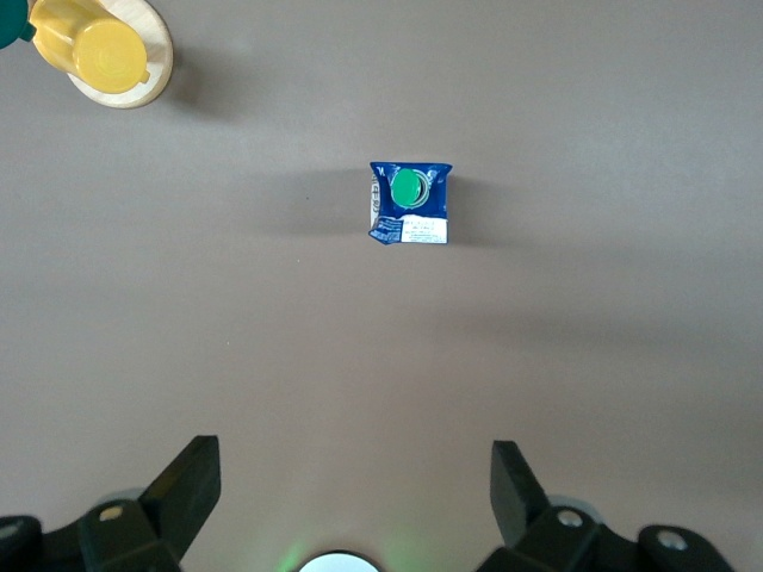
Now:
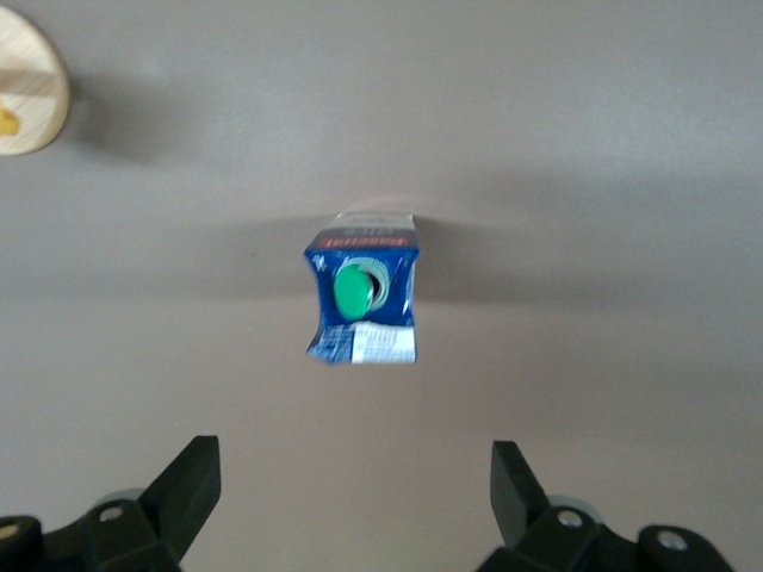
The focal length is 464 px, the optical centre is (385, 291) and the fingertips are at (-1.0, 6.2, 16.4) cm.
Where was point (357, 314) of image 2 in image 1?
[408, 204]
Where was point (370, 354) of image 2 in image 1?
[414, 238]
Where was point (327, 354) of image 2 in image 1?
[383, 236]
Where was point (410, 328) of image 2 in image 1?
[444, 220]
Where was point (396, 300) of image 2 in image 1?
[434, 200]
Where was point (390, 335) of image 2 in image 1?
[429, 225]
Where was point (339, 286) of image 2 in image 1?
[395, 183]
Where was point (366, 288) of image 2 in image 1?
[416, 185]
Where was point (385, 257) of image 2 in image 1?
[427, 170]
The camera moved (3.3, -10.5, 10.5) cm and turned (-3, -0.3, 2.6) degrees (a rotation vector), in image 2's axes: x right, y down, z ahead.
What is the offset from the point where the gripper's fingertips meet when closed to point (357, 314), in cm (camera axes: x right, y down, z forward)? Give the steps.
Match in image 1: (408, 204)
Lens distortion: small
With the camera's turn undone = (408, 204) rotated by (3, 0.3, -2.6) degrees = (406, 178)
Parallax in y = 178 - 314 = -136 px
Pixels from centre = 178 - 291 = -113 px
Depth = (focal length * move down - pixels from centre * move ahead) / parallax = (464 * (-10.5) - (-113) * 10.5) / (-136) = (-4872 - (-1186.5)) / (-136) = -3685.5 / (-136) = 27.1 cm
Right of the camera = (x - centre x) * depth / focal length = (357 - 385) * 27.1 / 464 = -1.6 cm
Down from the camera = (y - centre y) * depth / focal length = (314 - 291) * 27.1 / 464 = 1.3 cm
From the fingertips = (right, down, depth) - fingertips = (-1.6, 1.3, 27.1) - (-1.0, 6.2, 16.4) = (-0.6, -4.9, 10.7) cm
Between the fingers? no
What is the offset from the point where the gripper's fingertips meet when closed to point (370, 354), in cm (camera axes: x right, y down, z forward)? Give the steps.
Match in image 1: (414, 238)
Lens distortion: small
With the camera's turn undone = (414, 238) rotated by (3, 0.3, -2.6) degrees = (414, 212)
Parallax in y = 212 - 354 = -142 px
Pixels from centre = 212 - 291 = -79 px
Depth = (focal length * move down - pixels from centre * move ahead) / parallax = (464 * (-10.5) - (-79) * 10.5) / (-142) = (-4872 - (-829.5)) / (-142) = -4042.5 / (-142) = 28.5 cm
Right of the camera = (x - centre x) * depth / focal length = (370 - 385) * 28.5 / 464 = -0.9 cm
Down from the camera = (y - centre y) * depth / focal length = (354 - 291) * 28.5 / 464 = 3.9 cm
From the fingertips = (right, down, depth) - fingertips = (-0.9, 3.9, 28.5) - (-1.0, 6.2, 16.4) = (0.1, -2.3, 12.1) cm
Between the fingers? no
